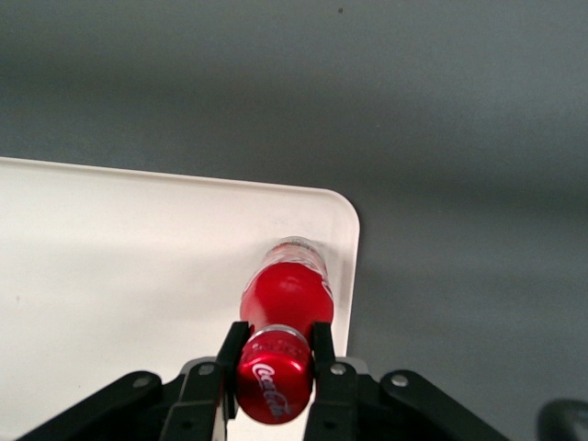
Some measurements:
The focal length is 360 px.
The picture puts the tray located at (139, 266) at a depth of 13 in.
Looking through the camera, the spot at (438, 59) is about 13 in away.
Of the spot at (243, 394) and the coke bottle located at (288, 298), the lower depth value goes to the spot at (243, 394).
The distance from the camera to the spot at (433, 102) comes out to 13 in.
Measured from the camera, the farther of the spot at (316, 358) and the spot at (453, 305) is the spot at (453, 305).
